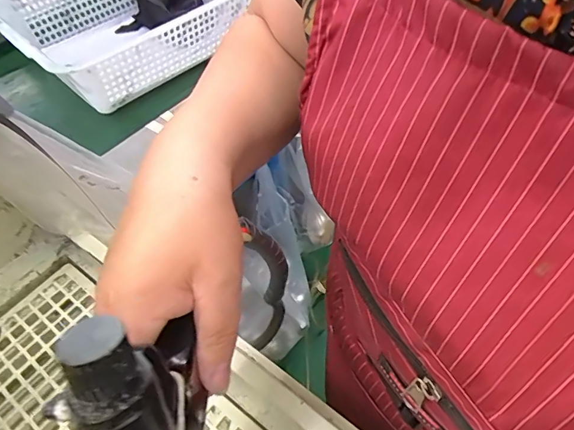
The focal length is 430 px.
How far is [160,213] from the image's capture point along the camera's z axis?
0.674 ft

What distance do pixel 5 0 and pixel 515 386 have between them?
85.5cm

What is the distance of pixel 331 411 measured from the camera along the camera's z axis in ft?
1.14

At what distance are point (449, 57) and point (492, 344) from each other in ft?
0.36

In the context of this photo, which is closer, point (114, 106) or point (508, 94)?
point (508, 94)

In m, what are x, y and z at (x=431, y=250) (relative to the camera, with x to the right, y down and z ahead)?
(0.059, 0.014, 0.173)

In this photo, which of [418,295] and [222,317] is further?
[222,317]

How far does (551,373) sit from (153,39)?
0.63 m

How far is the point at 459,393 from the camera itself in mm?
184

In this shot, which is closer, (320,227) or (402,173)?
(402,173)

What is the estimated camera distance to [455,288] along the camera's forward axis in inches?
6.68

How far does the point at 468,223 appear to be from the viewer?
0.16m

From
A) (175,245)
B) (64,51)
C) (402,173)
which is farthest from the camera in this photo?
(64,51)

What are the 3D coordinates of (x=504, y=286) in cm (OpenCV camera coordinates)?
(8.2, 2.7, 15.9)

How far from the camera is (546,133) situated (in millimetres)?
134

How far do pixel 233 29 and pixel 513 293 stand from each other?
261 mm

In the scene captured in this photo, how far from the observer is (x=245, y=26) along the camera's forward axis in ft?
1.02

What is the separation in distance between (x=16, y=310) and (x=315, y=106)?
1.182ft

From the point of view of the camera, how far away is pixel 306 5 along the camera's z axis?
214mm

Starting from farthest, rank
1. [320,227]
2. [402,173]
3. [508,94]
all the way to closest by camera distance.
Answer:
[320,227] > [402,173] > [508,94]

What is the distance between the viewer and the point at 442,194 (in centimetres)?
16.5

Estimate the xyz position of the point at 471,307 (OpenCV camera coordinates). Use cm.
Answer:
(7.3, 3.6, 16.8)

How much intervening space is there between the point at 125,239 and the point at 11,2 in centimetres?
70.7
